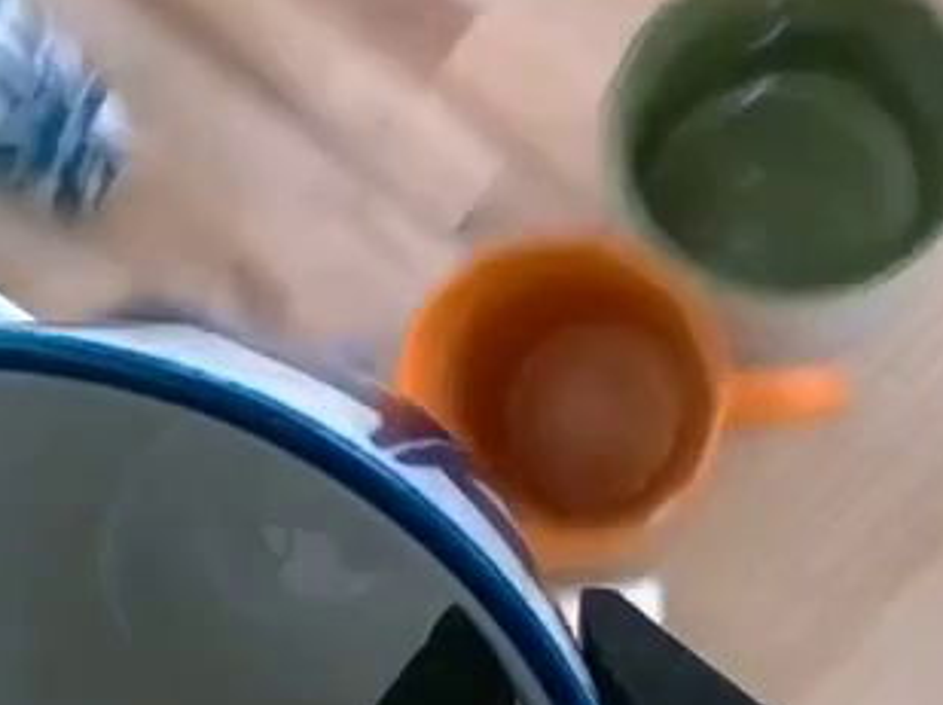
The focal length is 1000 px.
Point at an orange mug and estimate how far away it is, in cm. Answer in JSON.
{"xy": [563, 364], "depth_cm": 34.7}
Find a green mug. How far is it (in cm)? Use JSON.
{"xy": [813, 102], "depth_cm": 32.5}
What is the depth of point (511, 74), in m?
0.411
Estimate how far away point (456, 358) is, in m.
0.299
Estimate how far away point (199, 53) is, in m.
0.450
